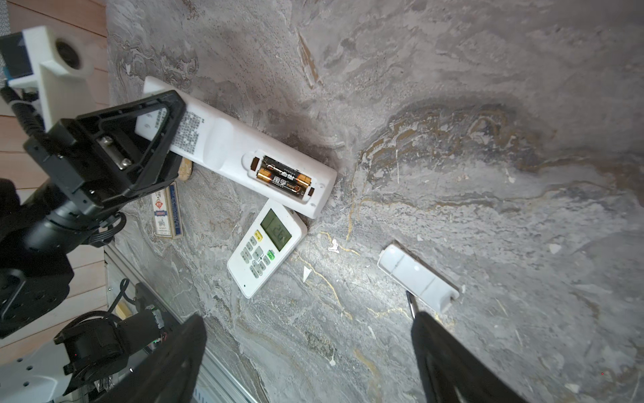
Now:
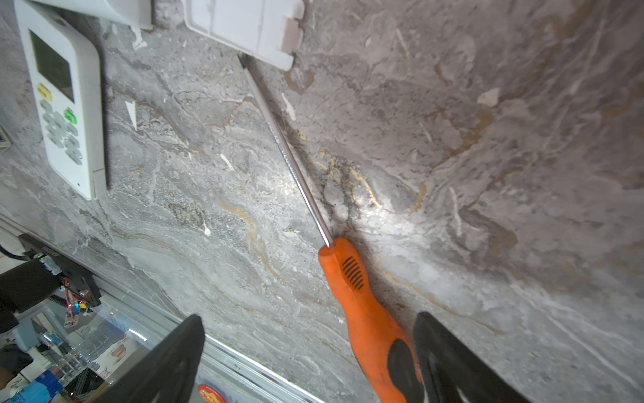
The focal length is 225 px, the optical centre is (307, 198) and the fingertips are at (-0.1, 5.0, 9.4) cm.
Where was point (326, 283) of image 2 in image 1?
out of view
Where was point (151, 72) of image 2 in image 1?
[335, 264]
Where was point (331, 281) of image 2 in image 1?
out of view
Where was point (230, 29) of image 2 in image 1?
[405, 278]
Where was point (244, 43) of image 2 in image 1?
[412, 288]
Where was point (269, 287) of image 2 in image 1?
out of view
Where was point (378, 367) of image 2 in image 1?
out of view
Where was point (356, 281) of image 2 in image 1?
out of view
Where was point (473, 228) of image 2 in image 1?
out of view
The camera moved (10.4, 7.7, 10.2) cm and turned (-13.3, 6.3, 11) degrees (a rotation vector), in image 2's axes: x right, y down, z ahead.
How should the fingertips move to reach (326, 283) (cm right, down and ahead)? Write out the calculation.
In image 1: out of view, so can't triangulate
Depth ≈ 14.8 cm
Right of the camera ≈ 1.2 cm
Down from the camera ≈ 5.2 cm
Offset = (right, down, depth) − fingertips = (1.2, 5.2, 14.8) − (-0.1, 5.0, 9.4) = (1.3, 0.2, 5.4) cm
Is that point where the fingertips would close? no
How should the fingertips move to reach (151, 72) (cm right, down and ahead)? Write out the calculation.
In image 1: (335, 264)
Lens distortion: small
Without the rotation = (335, 264) rotated by (13.3, -6.3, -11) degrees = (316, 206)
Disparity in x = 316 − 151 = 165 px
Pixels from centre = 316 − 307 = 9 px
Depth = (focal length × move right − pixels from centre × move ahead) / disparity = (225 × 10.4 − 9 × 10.2) / 165 = (2340 − 91.8) / 165 = 2248.2 / 165 = 13.6 cm
Right of the camera ≈ -9.4 cm
Down from the camera ≈ -7.2 cm
Offset = (right, down, depth) − fingertips = (-9.4, -7.2, 13.6) − (-0.1, 5.0, 9.4) = (-9.3, -12.2, 4.2) cm
Is that point where the fingertips would close? no
